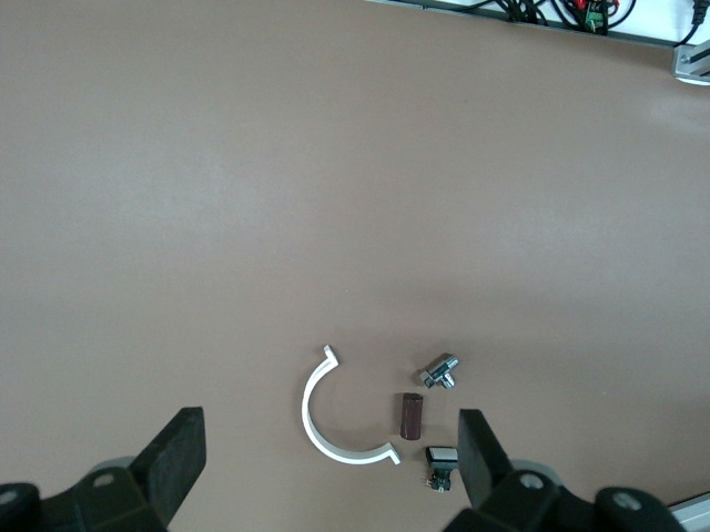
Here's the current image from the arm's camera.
### How far away does point <367, 456> sit from the point where this was shot?
622 millimetres.

### camera to point <344, 65> distance pls
595 millimetres.

### Which sits closer to the camera, point <188, 427> or point <663, 429>, in this frame?
Point <188, 427>.

### Point <186, 385>: more than 1100 millimetres from the lens or not? Yes or no?
No.

### Depth of point <122, 274> from the viewer?
596 millimetres.

### Checking: how far is point <253, 456> from point <188, 427>?
546 millimetres.

### Report the point-to-point distance between point <367, 456> and point <122, 274>.
433 millimetres.

